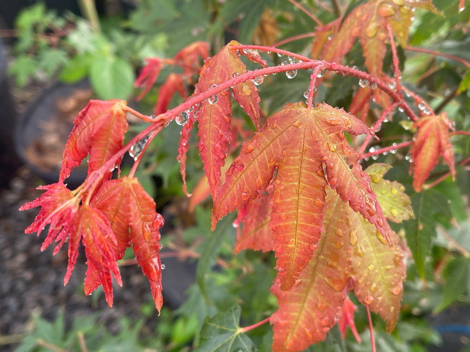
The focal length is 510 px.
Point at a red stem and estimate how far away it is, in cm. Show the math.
Location: (395, 60)
Opposite edges: (387, 21), (402, 98)
Span in pixels = √((402 - 387)² + (98 - 21)²) = 78 px
Actual span ≈ 3.0 cm
Distance from the camera = focal length × actual span / span in pixels = 510 × 3.0 / 78 = 19.6 cm
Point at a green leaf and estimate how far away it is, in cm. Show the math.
Location: (212, 249)
Opposite edges: (198, 284), (227, 216)
Span in pixels = √((227 - 198)² + (284 - 216)²) = 74 px
Actual span ≈ 3.7 cm
Distance from the camera = focal length × actual span / span in pixels = 510 × 3.7 / 74 = 25.5 cm
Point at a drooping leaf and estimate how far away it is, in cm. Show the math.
Location: (299, 179)
Opposite edges: (281, 287), (327, 105)
Span in pixels = √((327 - 281)² + (287 - 105)²) = 188 px
Actual span ≈ 6.2 cm
Distance from the camera = focal length × actual span / span in pixels = 510 × 6.2 / 188 = 16.8 cm
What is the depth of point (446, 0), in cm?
21.6
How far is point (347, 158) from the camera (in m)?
0.168
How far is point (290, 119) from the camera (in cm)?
17.0
